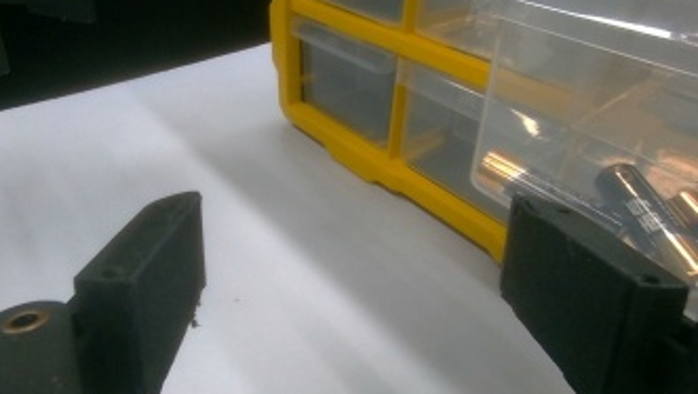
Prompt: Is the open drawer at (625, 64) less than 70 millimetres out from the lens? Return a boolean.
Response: False

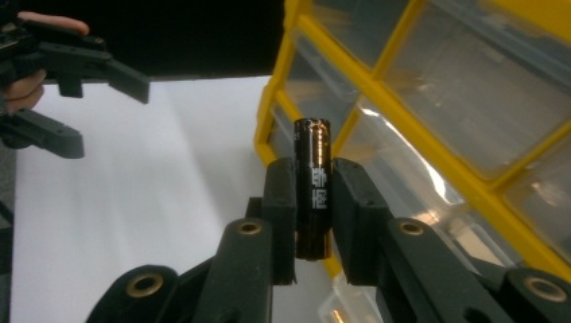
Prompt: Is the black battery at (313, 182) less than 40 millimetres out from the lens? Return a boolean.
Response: False

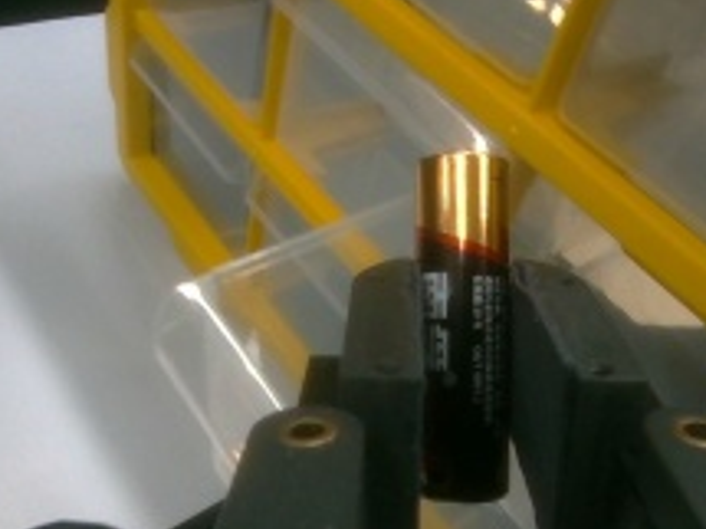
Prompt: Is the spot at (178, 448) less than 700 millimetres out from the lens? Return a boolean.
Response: True

